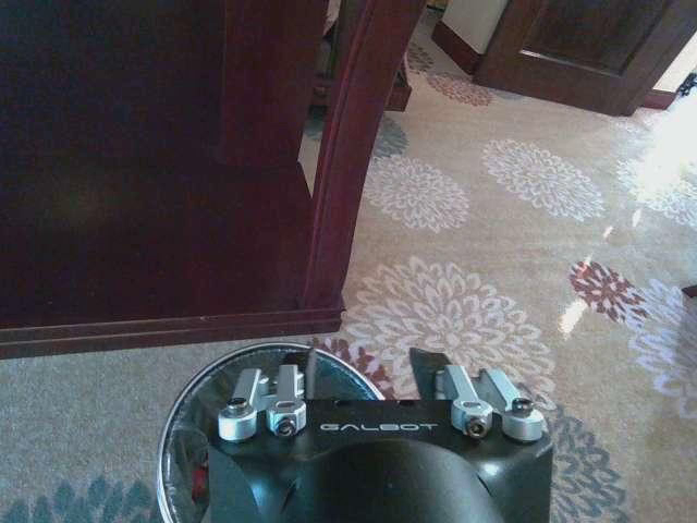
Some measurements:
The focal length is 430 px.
### Depth-wise, which is further back, the spot at (203, 331) or the trash bin near (180, 437)?
The spot at (203, 331)

### Depth-wise, which is further back, the spot at (418, 106) or the spot at (396, 199)?
The spot at (418, 106)

### Depth-wise, which is further back, the spot at (95, 290) or the spot at (534, 122)?
The spot at (534, 122)

### Depth-wise, which is further back, the spot at (535, 25) or the spot at (129, 268)?
The spot at (535, 25)

### In three-dimensional space, how far apart are the trash bin near (180, 437) and the spot at (534, 122)? Round it. Don't use digits.
One hundred eighty-three centimetres

